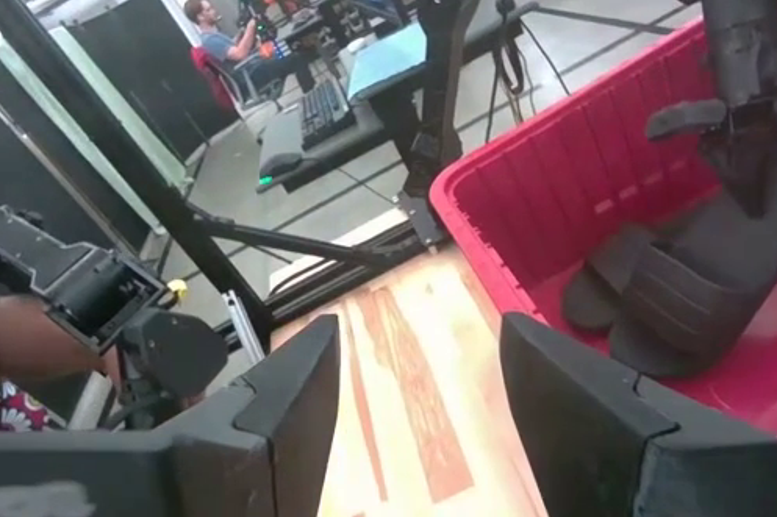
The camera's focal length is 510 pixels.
Depth-wise, along the approach, the black slides @ (x=702, y=280) lies in front of the fingers by 11.6 inches.
Relative to the end effector, the black slides @ (x=702, y=280) falls on the right.
